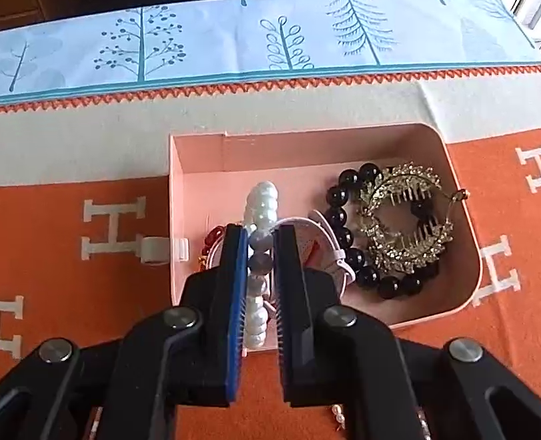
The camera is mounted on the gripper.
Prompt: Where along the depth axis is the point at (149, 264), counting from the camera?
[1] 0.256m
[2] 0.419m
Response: [1] 0.256m

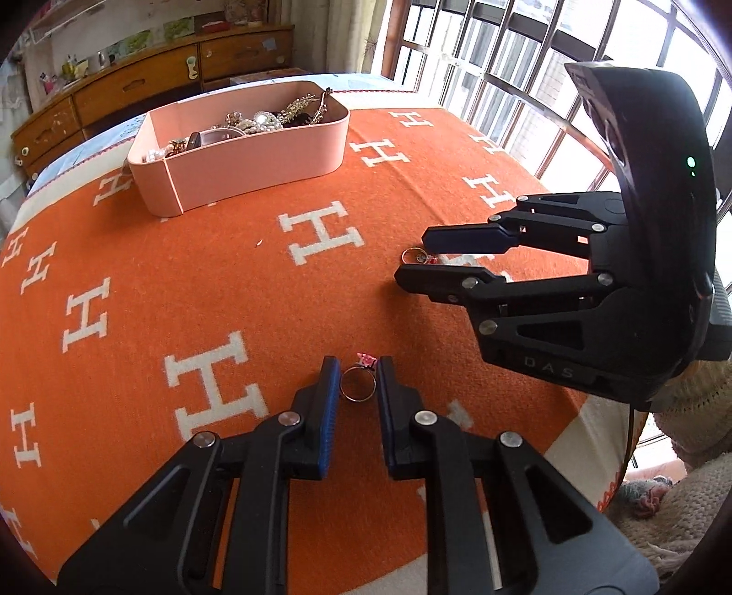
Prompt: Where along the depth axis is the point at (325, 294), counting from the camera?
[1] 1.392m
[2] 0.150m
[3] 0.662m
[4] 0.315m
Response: [2] 0.150m

